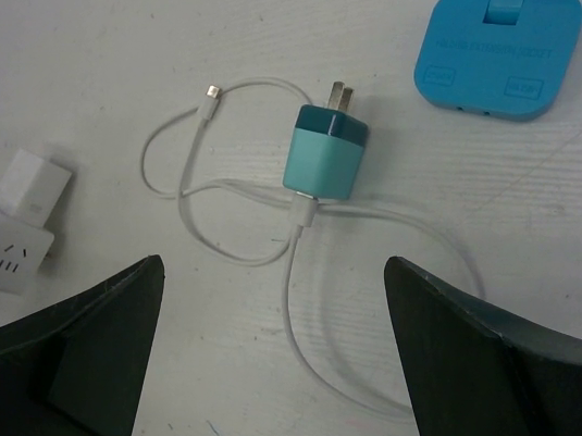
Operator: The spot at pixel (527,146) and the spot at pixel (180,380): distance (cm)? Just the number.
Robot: 26.8
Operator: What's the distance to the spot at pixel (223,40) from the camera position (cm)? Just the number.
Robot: 29.6
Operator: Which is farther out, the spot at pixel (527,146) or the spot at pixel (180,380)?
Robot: spot at pixel (180,380)
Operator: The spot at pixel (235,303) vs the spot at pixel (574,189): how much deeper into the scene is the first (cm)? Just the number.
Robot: 9.2
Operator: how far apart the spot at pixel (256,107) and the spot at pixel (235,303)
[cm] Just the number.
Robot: 13.2
